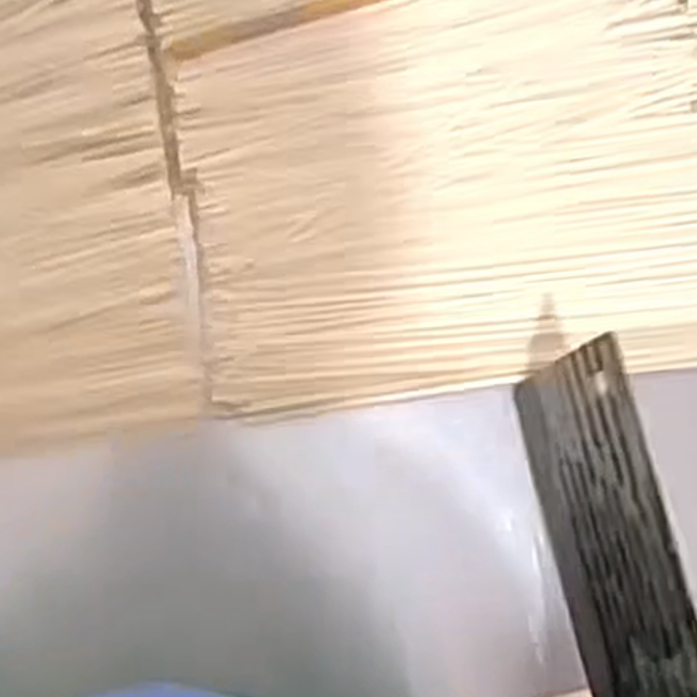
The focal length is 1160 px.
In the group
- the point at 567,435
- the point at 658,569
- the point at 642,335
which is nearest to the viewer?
the point at 658,569

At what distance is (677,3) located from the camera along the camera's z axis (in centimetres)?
56.5

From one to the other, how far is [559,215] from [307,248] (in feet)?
0.40

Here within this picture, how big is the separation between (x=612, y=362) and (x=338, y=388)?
12.6 centimetres

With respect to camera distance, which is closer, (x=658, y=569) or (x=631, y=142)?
(x=658, y=569)

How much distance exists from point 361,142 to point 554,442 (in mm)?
164

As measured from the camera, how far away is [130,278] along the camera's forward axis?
529 mm

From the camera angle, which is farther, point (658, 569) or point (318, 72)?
point (318, 72)

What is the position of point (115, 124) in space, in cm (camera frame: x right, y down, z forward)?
(-10.5, -10.1, 52.3)

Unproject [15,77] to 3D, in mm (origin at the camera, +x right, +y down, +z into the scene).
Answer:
(-148, -121, 514)

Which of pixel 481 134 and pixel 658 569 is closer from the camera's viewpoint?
pixel 658 569

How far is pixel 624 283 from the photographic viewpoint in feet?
1.85

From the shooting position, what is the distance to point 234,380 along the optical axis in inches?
20.63

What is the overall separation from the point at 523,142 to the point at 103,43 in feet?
0.65

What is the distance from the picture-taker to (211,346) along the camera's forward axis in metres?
0.53

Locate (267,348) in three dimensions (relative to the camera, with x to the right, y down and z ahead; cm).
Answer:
(-3.7, 0.0, 53.1)

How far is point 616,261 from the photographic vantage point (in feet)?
1.85

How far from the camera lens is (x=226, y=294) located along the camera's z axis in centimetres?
52.9

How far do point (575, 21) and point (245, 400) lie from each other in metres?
0.24

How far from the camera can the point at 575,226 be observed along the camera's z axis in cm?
56.1

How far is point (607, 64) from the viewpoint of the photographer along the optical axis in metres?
0.56

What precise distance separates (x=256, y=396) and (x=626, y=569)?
17.6 centimetres

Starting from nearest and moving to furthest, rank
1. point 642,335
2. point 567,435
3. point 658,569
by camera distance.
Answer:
point 658,569
point 567,435
point 642,335
